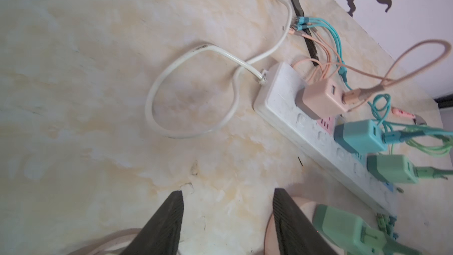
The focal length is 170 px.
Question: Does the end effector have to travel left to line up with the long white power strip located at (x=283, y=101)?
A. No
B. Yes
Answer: A

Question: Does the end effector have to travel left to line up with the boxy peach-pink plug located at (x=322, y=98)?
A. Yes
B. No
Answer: B

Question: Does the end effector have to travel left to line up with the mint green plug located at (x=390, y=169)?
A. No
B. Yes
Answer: A

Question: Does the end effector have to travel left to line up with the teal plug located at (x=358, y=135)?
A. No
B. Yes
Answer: A

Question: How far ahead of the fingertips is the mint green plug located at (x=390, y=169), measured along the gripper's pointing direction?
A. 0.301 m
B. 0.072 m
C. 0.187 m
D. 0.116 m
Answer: D

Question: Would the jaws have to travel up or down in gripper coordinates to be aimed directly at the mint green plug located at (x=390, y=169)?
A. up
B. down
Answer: B

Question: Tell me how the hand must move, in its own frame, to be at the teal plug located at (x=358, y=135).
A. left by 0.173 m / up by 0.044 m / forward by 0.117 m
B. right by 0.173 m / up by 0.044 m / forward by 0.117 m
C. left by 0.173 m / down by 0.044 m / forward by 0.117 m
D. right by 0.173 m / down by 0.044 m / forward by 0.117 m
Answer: D

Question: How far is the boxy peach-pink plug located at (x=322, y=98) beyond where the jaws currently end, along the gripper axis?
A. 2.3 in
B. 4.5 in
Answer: B

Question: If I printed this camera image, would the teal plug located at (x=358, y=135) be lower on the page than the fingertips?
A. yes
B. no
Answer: B

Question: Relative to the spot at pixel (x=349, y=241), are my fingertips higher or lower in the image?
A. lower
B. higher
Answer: B

